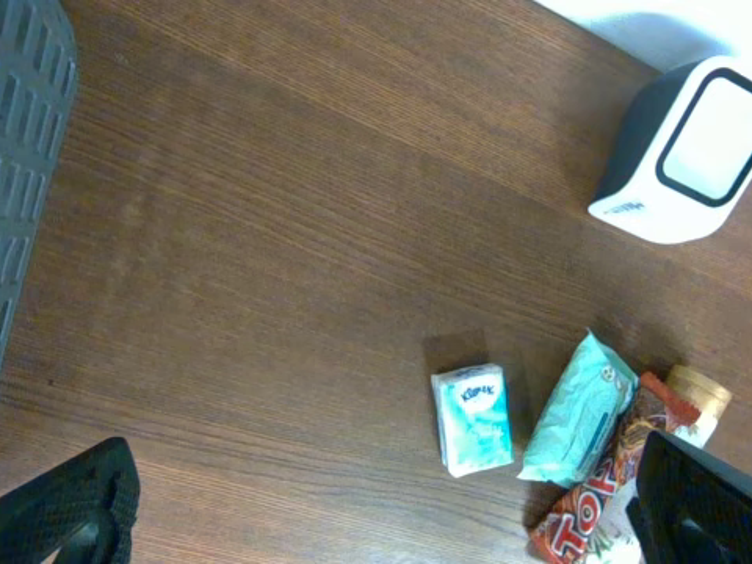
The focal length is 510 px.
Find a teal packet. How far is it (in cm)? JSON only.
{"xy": [594, 392], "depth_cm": 40.0}
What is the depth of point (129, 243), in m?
0.35
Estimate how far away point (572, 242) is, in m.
0.43
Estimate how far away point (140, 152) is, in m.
0.35
